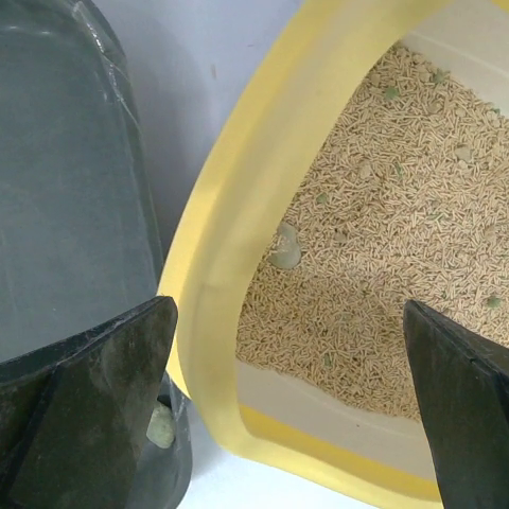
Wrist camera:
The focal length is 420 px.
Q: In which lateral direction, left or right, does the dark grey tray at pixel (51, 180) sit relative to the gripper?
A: left
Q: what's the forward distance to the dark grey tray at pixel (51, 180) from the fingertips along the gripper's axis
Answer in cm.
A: 12.5 centimeters
